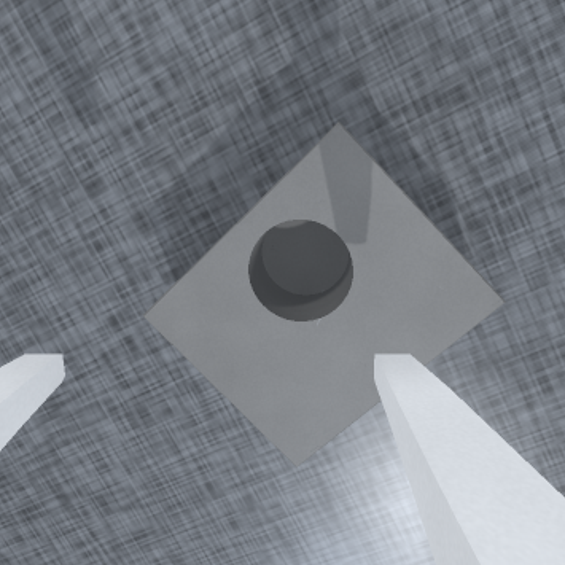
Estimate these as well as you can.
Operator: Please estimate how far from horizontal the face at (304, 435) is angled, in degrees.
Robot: 0°
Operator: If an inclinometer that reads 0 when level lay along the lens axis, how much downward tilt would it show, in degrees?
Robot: 73°
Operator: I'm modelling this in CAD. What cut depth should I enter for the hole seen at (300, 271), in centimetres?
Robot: 2.6 cm
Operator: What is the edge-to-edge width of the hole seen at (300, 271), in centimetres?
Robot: 3.0 cm
